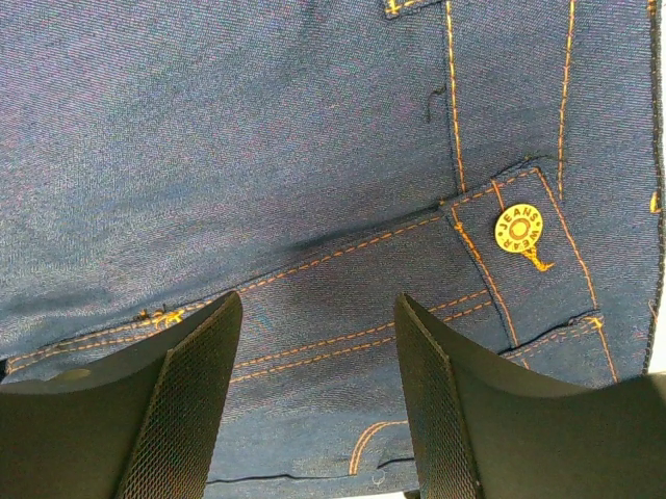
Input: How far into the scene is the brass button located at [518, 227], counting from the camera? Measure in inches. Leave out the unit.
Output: 6.4
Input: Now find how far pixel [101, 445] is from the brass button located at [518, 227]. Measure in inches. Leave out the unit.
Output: 6.1
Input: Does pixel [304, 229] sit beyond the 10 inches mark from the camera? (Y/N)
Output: N.
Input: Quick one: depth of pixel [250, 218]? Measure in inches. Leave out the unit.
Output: 7.0
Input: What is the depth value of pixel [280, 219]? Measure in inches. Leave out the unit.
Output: 7.0
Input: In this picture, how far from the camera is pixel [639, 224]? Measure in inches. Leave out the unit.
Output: 6.5
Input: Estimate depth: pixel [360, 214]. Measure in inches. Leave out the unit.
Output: 6.8
